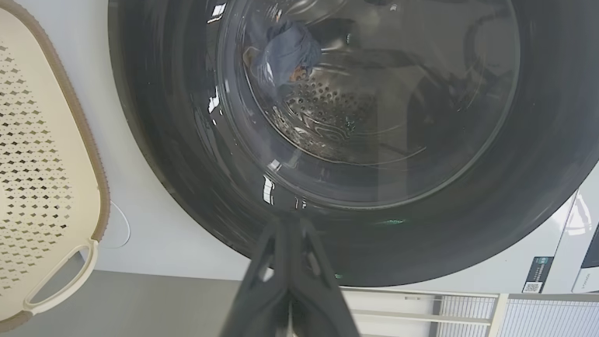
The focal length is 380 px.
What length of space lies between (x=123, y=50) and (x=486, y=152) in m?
0.362

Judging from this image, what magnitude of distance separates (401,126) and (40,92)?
0.396m

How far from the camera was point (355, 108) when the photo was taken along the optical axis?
39.8 centimetres

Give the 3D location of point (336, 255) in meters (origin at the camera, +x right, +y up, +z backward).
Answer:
(0.042, -0.098, -0.423)

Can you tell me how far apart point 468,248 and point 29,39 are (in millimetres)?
502

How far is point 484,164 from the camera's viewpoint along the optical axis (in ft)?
1.211

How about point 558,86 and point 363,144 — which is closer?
point 558,86

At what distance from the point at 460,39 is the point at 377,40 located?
75 millimetres

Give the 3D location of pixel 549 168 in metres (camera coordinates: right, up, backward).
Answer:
(0.231, -0.001, -0.339)

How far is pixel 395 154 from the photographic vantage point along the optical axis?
15.75 inches

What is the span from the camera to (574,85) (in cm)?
30.6

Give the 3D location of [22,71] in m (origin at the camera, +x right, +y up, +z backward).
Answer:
(-0.297, 0.104, -0.393)

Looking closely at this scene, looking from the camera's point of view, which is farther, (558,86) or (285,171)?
(285,171)

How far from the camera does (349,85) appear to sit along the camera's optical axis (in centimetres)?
39.0

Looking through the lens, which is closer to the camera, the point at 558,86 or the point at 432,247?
the point at 558,86

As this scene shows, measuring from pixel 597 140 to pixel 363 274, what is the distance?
257mm

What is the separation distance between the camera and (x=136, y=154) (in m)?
0.453

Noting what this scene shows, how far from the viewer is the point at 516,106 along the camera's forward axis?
13.41 inches

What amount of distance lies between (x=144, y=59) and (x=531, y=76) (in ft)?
1.152

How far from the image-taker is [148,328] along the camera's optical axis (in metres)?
0.767

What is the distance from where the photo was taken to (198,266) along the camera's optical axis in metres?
0.535
